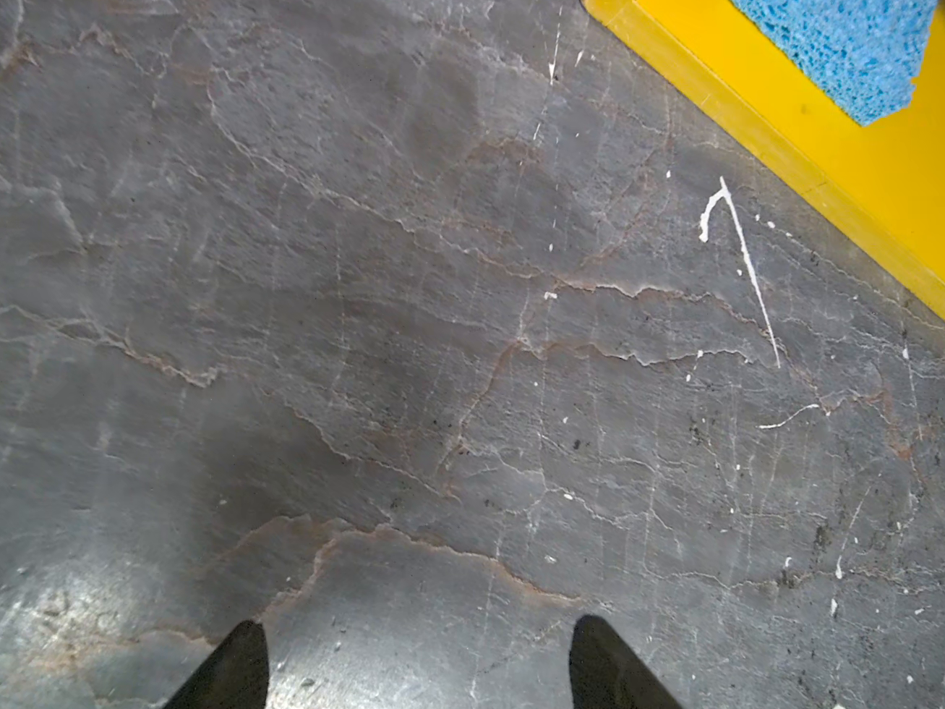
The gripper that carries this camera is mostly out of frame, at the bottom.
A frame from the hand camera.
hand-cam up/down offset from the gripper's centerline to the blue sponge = Up by 11.7 centimetres
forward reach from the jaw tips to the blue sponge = 13.6 centimetres
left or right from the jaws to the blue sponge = Right
